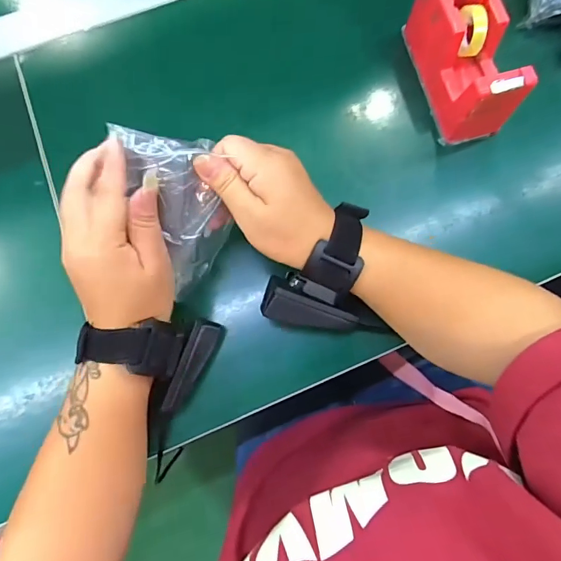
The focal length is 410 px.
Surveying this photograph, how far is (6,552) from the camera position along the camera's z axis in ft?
0.937

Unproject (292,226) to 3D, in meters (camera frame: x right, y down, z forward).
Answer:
(0.008, -0.035, 0.260)

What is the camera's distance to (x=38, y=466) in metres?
0.293

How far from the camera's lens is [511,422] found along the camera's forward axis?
26.8cm

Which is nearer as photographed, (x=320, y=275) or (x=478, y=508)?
(x=478, y=508)

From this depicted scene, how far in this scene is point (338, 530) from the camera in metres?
0.279

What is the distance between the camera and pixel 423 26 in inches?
13.47

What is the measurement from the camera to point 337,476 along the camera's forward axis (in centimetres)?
42.1

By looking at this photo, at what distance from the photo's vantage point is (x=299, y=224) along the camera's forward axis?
0.259m

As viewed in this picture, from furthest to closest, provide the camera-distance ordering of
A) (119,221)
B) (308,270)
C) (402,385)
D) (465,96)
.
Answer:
(402,385)
(465,96)
(308,270)
(119,221)

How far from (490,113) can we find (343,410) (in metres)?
0.331

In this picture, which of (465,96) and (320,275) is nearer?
(320,275)

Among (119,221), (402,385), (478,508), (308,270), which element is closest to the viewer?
(478,508)

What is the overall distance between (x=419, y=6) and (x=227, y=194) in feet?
0.858

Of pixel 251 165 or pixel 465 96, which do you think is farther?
pixel 465 96

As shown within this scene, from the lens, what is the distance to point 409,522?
0.808 feet

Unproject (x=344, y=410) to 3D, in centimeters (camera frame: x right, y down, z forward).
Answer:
(7.1, 13.7, 47.0)

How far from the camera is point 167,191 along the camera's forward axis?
0.267 m

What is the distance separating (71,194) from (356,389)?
39.7cm

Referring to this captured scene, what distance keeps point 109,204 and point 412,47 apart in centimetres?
31.5

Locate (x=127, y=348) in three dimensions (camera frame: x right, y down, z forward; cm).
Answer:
(-9.4, 3.9, 26.6)

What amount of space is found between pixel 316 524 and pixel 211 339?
0.460ft

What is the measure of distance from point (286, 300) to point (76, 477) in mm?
172
